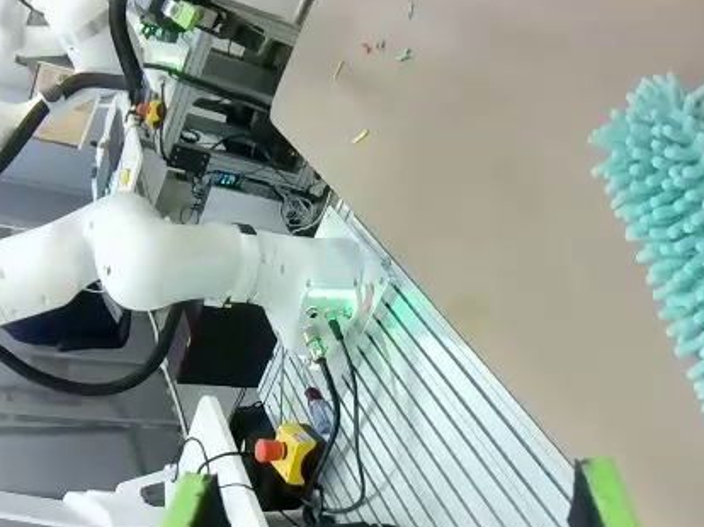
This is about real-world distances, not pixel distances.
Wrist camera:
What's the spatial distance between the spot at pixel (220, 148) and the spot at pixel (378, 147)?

1908 millimeters

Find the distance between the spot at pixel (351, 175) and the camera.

750 millimeters

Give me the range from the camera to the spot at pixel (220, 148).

2497 millimeters

